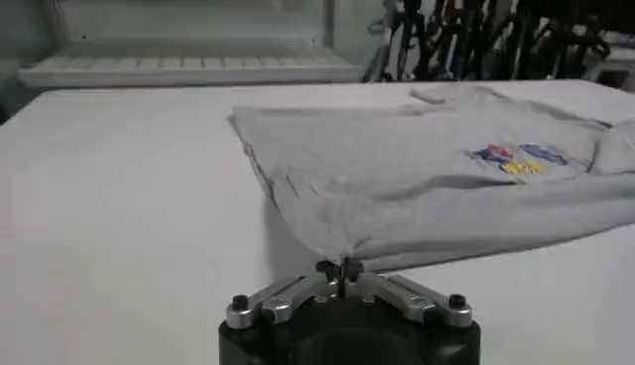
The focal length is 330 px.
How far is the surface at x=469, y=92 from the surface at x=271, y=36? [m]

0.867 metres

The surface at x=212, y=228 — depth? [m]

About 0.273 metres.

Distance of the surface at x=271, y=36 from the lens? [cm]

Somewhere near 125.3 centimetres.

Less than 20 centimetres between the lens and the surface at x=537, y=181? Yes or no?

No.

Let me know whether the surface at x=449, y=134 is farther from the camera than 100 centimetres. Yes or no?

No.

